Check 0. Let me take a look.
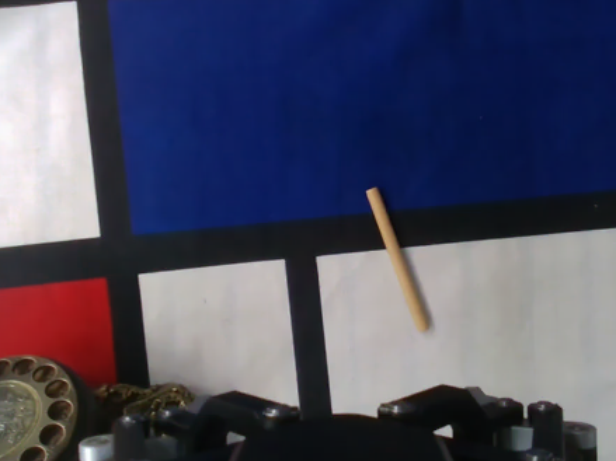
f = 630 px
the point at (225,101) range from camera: 424mm.
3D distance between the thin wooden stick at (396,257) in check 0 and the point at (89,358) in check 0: 212mm.
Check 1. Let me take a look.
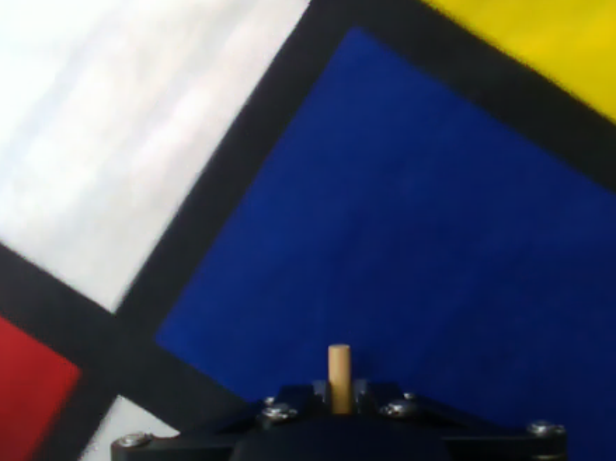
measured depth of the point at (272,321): 270mm.
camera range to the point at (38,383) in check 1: 277mm.
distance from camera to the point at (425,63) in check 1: 264mm.
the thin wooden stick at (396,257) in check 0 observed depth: 418mm.
